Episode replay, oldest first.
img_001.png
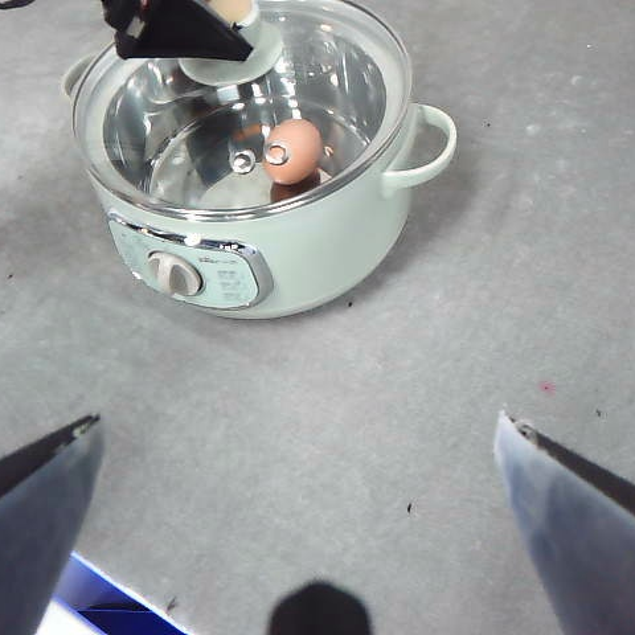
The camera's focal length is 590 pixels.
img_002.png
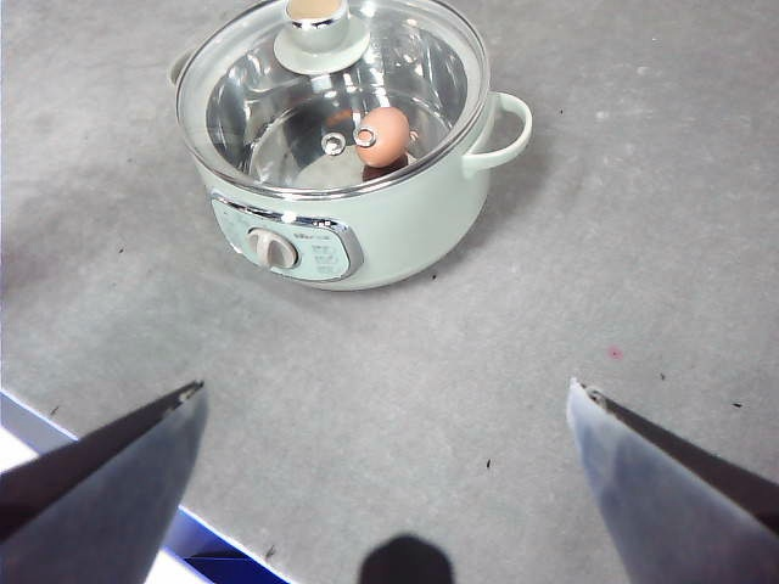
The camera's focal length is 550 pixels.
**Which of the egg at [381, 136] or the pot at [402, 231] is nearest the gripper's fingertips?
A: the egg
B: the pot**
B

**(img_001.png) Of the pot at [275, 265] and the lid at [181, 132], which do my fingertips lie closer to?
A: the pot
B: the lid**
A

